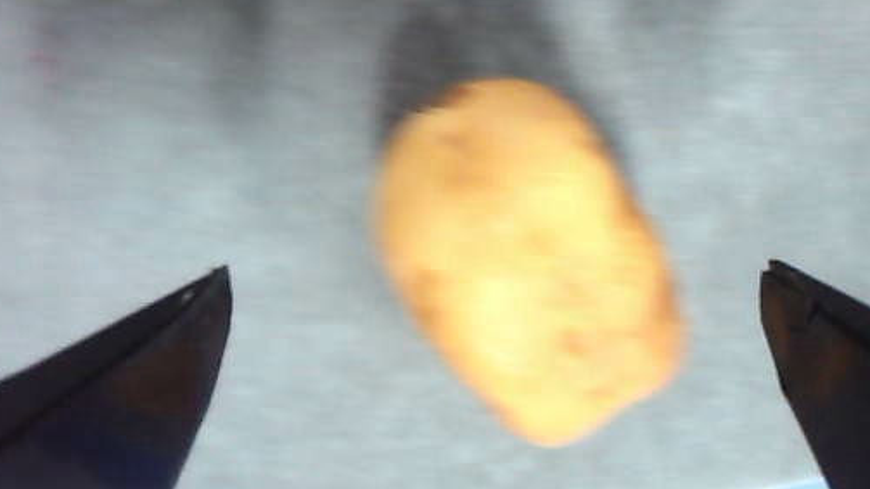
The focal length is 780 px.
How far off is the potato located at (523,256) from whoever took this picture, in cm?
About 16.3 centimetres.
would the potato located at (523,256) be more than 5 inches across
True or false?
False.
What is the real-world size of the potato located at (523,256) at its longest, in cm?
About 8.0 centimetres.
